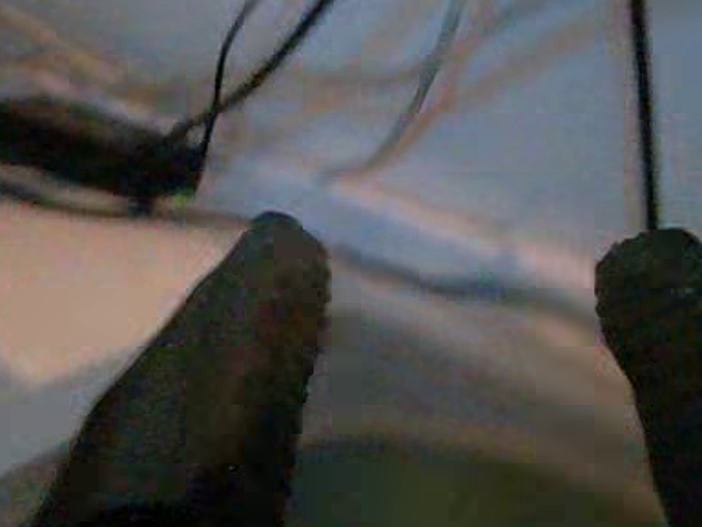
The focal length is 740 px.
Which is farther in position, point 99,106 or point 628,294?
point 99,106

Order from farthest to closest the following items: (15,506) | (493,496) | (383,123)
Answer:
(383,123) → (493,496) → (15,506)

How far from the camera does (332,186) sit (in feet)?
1.37

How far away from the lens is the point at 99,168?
435 millimetres

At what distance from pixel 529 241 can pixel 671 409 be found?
0.30 meters

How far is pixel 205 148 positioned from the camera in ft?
1.42

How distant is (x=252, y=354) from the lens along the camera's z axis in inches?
2.89

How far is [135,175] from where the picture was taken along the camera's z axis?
43.3 cm

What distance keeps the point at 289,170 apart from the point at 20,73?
0.22 m

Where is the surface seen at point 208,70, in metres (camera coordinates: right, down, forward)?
(-0.085, -0.115, 0.433)

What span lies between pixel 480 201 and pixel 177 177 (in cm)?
18.2

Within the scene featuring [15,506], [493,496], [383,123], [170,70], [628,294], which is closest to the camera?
[628,294]

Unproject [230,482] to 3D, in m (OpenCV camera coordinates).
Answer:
(-0.010, 0.018, 0.065)

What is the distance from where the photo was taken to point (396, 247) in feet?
1.31

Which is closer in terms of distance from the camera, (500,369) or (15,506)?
(15,506)

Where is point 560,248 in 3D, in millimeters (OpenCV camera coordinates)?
(105, -7, 362)

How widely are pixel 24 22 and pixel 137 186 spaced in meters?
0.17

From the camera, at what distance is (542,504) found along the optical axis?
0.29 metres

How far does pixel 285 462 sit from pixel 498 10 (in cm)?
29.9

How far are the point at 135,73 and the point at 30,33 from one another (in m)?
0.10

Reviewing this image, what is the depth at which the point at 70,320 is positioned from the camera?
31.1cm

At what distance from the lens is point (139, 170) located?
1.418 ft

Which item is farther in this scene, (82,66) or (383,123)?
(82,66)
